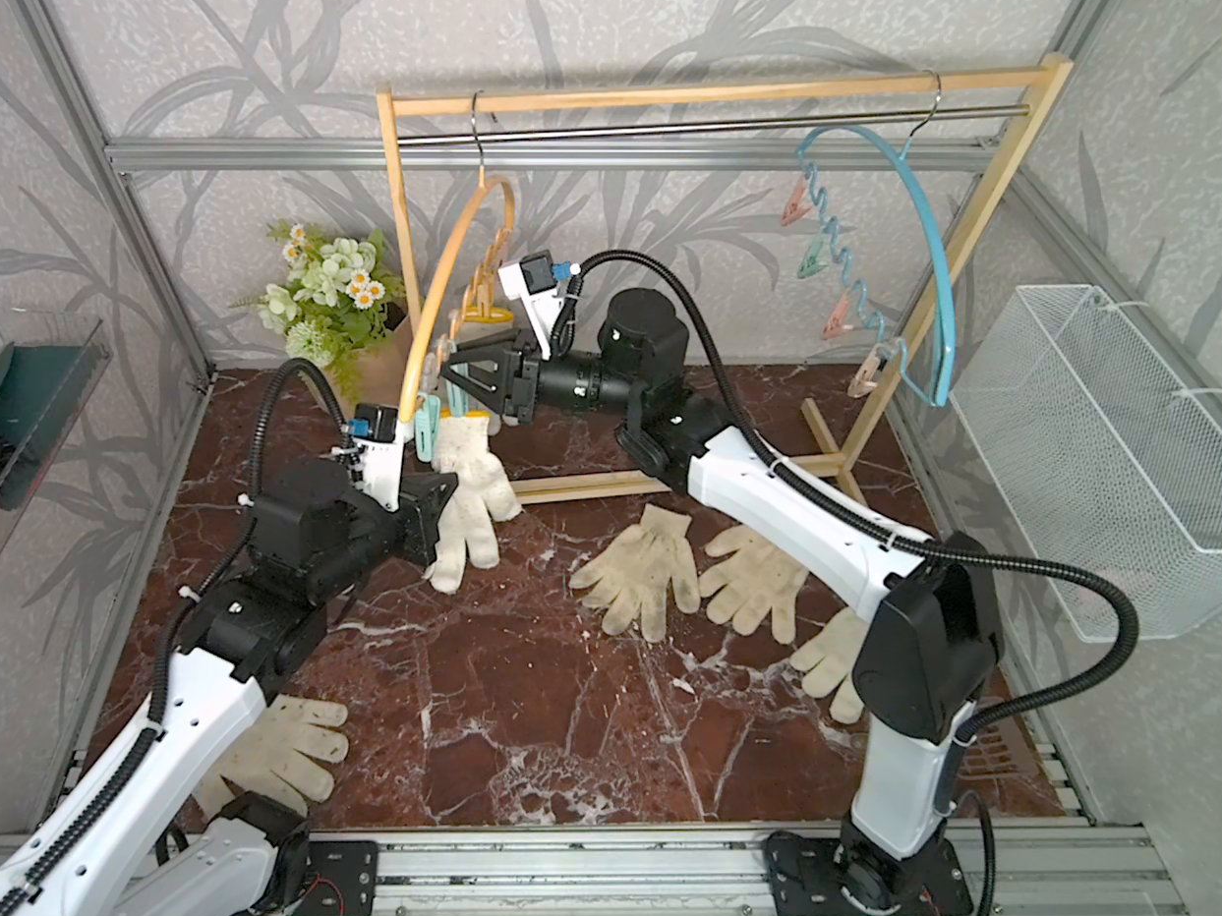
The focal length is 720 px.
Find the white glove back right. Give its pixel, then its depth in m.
(630, 578), 0.971 m
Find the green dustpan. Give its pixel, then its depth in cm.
(26, 390), 76.6 cm
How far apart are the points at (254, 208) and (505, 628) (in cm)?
69.1
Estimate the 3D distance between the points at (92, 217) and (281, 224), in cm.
25.6
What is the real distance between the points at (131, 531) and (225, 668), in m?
0.686
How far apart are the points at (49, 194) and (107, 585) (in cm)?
51.9
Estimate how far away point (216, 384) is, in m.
1.220
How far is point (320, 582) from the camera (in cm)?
57.8
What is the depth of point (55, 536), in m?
0.894
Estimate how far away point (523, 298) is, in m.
0.642
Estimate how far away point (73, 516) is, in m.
0.929
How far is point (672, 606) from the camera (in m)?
0.949
